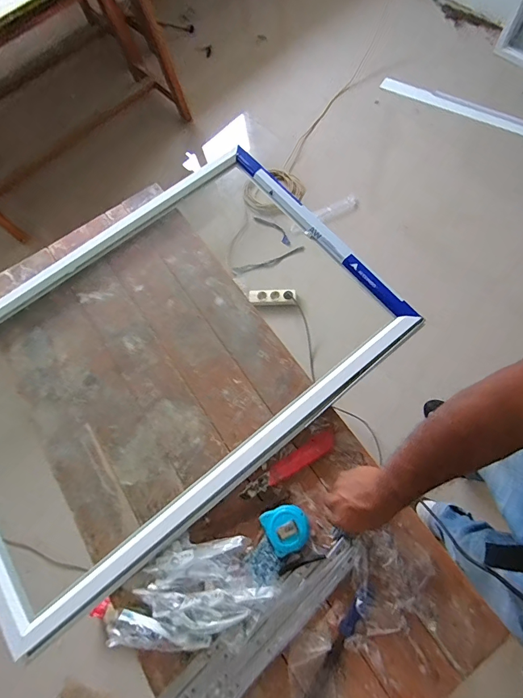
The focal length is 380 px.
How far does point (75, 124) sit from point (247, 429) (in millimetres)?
2040

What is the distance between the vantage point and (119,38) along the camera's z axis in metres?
1.752

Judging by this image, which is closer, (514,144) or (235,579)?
(235,579)

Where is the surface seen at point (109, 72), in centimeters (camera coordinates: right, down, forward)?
(-74.0, -136.5, 189.6)

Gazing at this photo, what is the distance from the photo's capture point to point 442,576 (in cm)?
59.2

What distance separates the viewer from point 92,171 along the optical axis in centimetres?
218.2

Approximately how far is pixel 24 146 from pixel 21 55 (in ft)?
1.251

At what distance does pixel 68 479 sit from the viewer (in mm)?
725

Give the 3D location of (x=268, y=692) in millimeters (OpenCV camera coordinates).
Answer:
(14, 493, 587)

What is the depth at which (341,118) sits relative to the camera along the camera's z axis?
65.65 inches

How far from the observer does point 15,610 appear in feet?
2.100

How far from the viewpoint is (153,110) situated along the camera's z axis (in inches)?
82.53

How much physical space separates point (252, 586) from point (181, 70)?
7.749 ft

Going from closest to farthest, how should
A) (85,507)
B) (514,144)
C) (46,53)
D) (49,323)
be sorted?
(85,507)
(49,323)
(514,144)
(46,53)

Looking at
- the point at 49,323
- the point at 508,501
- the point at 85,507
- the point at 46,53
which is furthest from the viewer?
the point at 46,53

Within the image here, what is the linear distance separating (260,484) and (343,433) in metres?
0.166

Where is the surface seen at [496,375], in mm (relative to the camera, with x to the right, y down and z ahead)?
(234, 26, 363)

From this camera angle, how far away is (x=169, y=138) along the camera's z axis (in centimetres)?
225.2

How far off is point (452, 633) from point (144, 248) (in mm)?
890

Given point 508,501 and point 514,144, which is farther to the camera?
point 514,144

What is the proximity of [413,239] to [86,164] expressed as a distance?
1788 millimetres

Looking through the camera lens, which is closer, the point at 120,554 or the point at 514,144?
the point at 120,554

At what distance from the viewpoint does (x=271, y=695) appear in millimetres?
584
